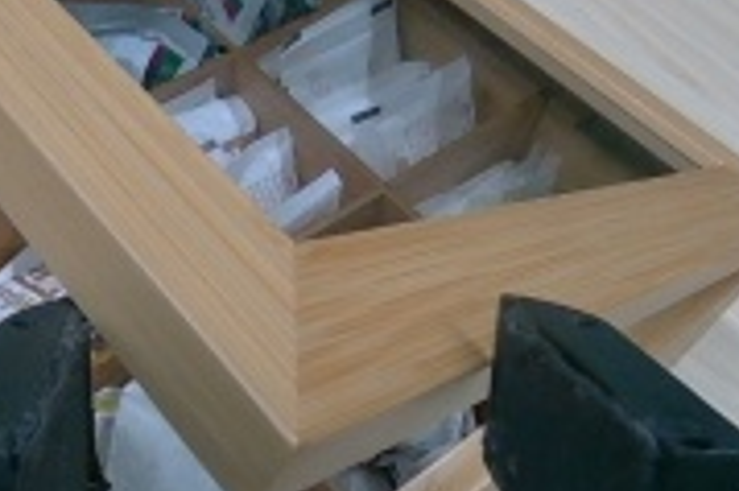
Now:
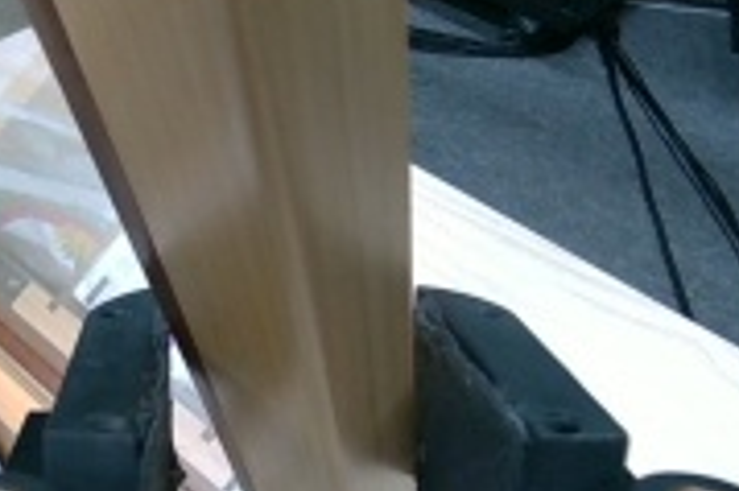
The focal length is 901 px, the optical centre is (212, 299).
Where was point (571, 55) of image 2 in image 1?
out of view
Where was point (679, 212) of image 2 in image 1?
out of view
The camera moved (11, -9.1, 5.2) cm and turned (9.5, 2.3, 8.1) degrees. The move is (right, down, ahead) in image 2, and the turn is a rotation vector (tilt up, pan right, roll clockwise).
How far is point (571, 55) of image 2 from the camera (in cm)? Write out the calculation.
Match in image 1: out of view, so can't triangulate
Depth ≈ 165.7 cm
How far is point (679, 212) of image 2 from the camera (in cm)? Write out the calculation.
Match in image 1: out of view, so can't triangulate
Depth ≈ 136.2 cm
